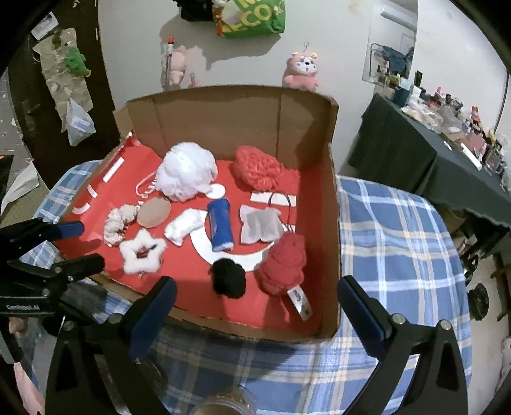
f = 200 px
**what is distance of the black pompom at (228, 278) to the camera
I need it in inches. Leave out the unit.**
7.0

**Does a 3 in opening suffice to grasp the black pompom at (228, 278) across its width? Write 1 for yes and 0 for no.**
1

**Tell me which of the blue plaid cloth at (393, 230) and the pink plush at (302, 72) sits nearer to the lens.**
blue plaid cloth

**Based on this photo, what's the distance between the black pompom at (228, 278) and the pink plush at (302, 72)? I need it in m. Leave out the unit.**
1.012

